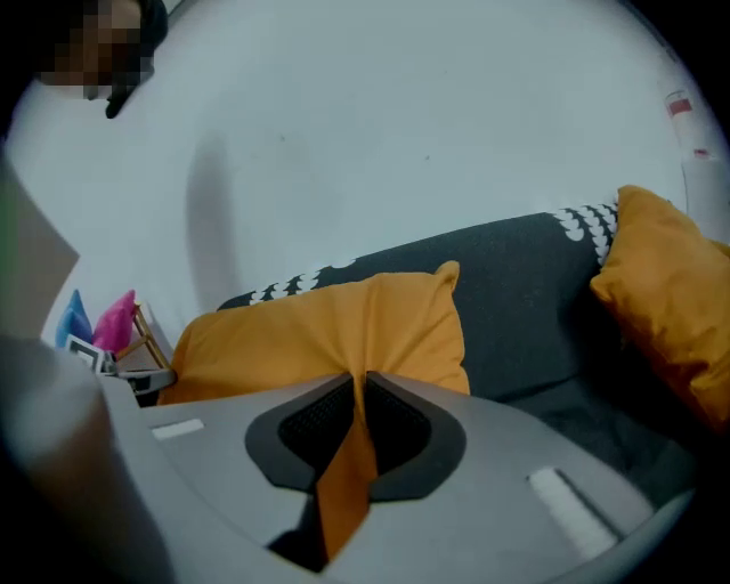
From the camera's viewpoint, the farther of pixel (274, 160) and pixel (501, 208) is pixel (274, 160).
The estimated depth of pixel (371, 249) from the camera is 11 inches.
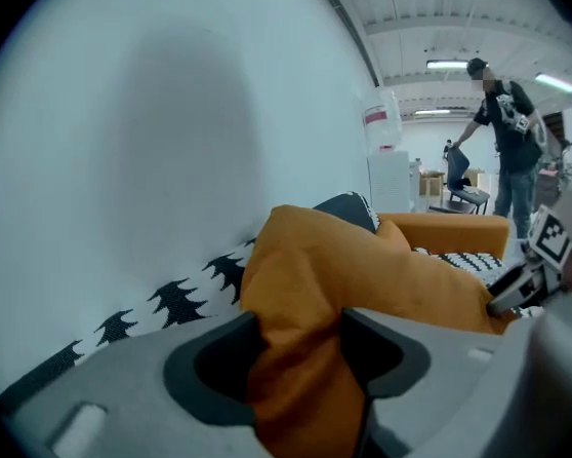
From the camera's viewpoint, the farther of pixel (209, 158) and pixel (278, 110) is pixel (278, 110).
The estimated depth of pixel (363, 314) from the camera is 3 inches.
